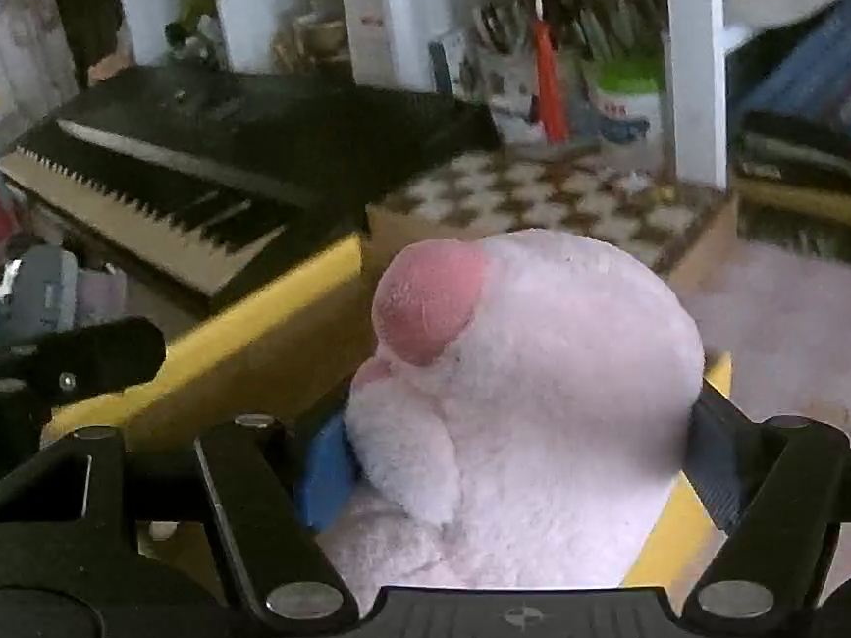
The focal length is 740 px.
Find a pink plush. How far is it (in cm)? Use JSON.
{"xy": [515, 417], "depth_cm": 10.6}
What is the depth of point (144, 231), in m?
0.72
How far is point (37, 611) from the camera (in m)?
0.05
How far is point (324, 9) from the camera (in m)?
1.14
